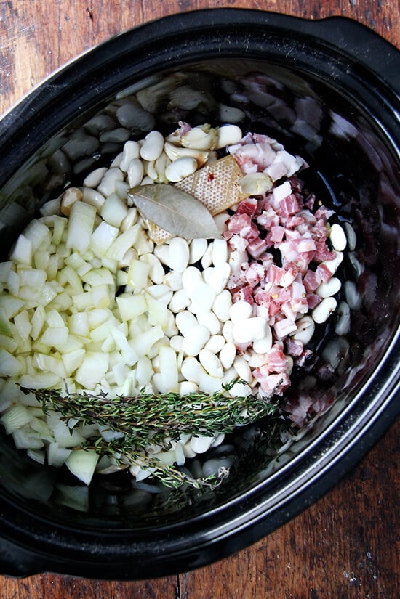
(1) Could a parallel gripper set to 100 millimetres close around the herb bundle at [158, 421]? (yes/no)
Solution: yes
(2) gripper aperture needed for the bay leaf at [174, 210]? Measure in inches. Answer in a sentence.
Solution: In reality, the bay leaf at [174, 210] is 1.1 inches wide.
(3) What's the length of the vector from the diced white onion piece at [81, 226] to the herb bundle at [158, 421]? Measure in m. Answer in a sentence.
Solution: Measured point to point, the diced white onion piece at [81, 226] and the herb bundle at [158, 421] are 0.139 metres apart.
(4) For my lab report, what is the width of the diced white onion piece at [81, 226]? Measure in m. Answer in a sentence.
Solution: Edge to edge, the diced white onion piece at [81, 226] spans 0.016 metres.
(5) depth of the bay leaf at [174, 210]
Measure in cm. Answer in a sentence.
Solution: The distance from the camera to the bay leaf at [174, 210] is 59.3 centimetres.
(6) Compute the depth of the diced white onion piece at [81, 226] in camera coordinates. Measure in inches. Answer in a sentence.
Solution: The distance between the lens and the diced white onion piece at [81, 226] is 23.4 inches.
